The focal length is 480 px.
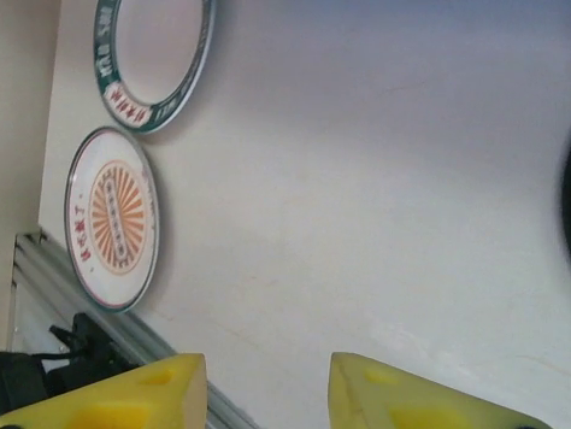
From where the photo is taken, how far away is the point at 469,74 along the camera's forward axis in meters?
0.238

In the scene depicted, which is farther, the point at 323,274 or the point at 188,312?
the point at 188,312

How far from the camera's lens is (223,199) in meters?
0.363

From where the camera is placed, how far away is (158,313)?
1.402 ft

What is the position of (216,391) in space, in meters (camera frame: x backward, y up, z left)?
(-0.379, -0.142, 0.056)

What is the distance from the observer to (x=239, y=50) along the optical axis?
0.344 meters

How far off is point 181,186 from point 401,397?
0.345m

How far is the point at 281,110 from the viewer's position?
1.049 ft

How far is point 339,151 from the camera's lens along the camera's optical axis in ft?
0.954

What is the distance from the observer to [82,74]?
0.507 metres

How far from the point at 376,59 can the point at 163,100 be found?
0.201 m

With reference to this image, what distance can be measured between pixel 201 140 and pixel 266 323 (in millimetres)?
152

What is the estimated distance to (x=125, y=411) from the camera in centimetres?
7.1

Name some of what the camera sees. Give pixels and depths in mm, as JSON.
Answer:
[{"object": "orange-design plate", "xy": [113, 221], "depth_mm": 461}]

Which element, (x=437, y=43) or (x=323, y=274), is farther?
(x=323, y=274)

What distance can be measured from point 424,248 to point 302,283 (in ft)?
0.293

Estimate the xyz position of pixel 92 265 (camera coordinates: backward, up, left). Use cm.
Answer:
(-48.9, -5.4, 20.4)

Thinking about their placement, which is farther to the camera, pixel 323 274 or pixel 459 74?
pixel 323 274
